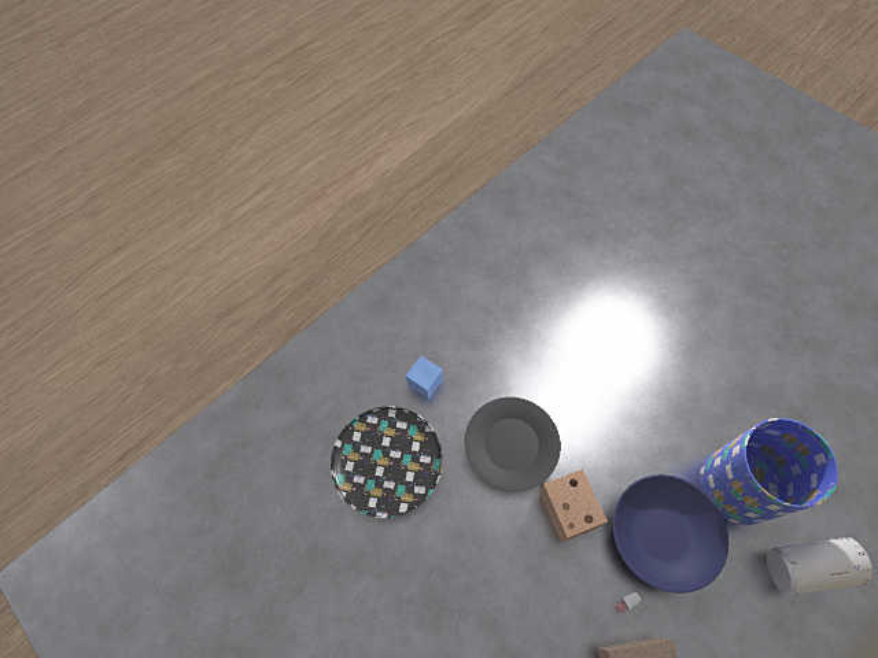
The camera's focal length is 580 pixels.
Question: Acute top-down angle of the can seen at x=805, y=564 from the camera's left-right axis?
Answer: 7 deg.

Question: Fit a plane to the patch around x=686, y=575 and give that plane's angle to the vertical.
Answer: 51 deg.

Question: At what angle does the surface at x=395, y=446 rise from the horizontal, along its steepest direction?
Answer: 0 deg.

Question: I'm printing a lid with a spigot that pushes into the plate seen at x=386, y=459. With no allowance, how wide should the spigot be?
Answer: 18.5 centimetres.

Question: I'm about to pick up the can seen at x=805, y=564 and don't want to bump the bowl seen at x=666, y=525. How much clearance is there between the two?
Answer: 6.4 centimetres.

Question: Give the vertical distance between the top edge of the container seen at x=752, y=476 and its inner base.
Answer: 16.0 centimetres.

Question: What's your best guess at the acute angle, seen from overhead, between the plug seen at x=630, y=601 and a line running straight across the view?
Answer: 28 deg.

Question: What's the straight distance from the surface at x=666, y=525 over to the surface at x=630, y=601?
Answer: 13.3 centimetres.

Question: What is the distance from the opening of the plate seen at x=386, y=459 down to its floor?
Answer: 1.3 centimetres.

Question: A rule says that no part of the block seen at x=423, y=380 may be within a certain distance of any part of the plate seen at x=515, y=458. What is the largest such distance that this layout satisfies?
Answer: 8.5 centimetres.

